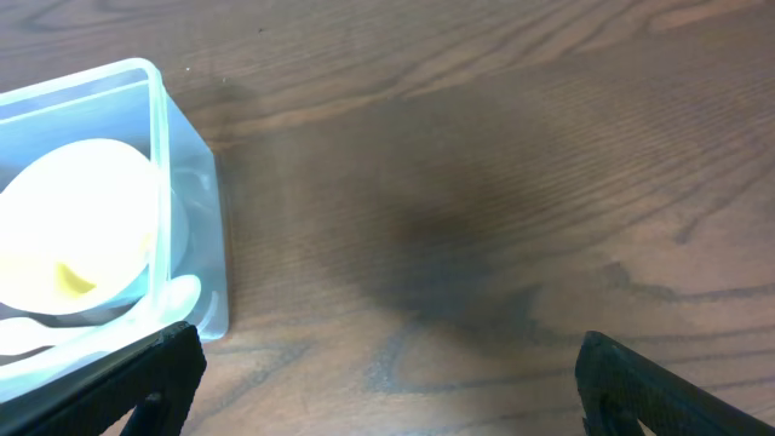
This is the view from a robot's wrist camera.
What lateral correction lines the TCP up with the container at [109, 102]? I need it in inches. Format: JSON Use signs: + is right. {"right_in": -7}
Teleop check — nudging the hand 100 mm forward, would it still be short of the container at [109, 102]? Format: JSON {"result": true}
